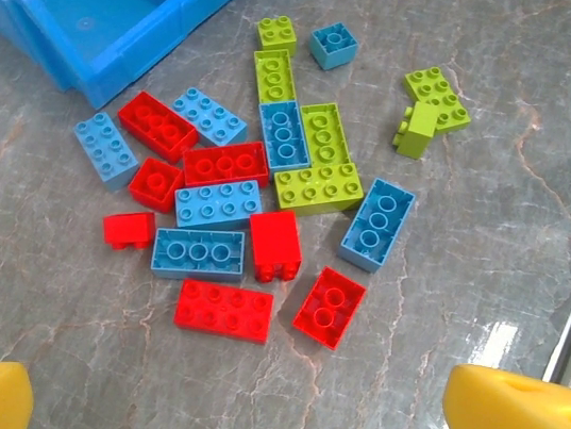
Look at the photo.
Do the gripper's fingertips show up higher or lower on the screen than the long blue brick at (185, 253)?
lower

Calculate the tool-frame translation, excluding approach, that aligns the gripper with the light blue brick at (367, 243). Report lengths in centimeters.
9.5 centimeters right; 7.1 centimeters down

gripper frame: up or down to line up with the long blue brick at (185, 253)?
down

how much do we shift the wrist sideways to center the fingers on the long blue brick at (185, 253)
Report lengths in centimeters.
3.6 centimeters left

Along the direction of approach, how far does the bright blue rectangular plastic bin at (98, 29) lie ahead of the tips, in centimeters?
~39.7 centimeters

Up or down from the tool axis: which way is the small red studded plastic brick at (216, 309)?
down

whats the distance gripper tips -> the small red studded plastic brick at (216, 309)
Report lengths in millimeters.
~191 millimeters

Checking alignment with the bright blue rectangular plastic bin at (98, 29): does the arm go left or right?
left

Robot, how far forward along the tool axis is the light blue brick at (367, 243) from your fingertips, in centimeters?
~20.2 centimeters

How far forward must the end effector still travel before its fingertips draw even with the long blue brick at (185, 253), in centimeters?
~19.1 centimeters

